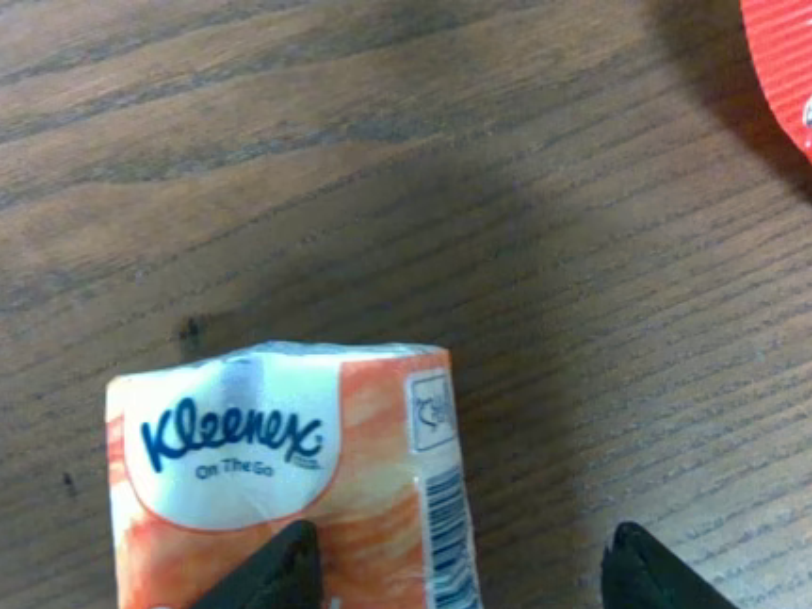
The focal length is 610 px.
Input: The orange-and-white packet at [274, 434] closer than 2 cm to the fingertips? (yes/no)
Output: no
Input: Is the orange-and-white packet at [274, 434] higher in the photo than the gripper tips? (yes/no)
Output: yes
